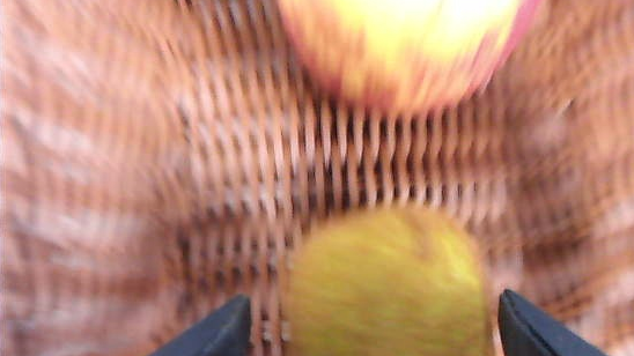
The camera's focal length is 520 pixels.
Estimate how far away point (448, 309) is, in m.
0.12
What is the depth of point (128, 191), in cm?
14.8
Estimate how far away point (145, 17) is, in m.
0.17
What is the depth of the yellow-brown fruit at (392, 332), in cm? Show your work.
Real size ~ 4.9 cm
Opposite edges: (288, 336), (493, 330)
Size in the image = sqrt((493 - 288)**2 + (336 - 330)**2) = 205 px
Distance = focal length * real size / size in the image = 520 * 4.9 / 205 = 12.4 cm
